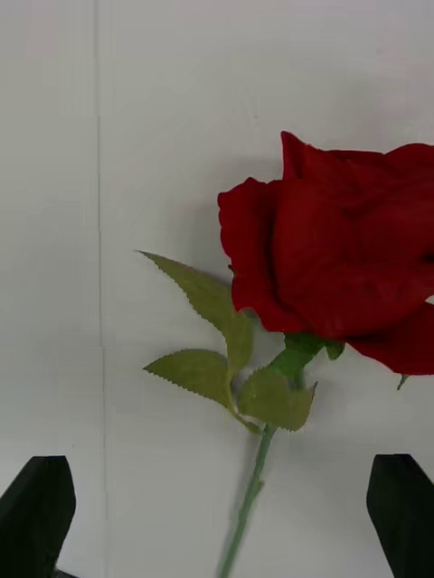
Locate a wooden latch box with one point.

I can't answer that: there isn't a wooden latch box in the photo.

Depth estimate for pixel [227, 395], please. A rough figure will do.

193 mm

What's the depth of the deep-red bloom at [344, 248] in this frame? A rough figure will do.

99 mm

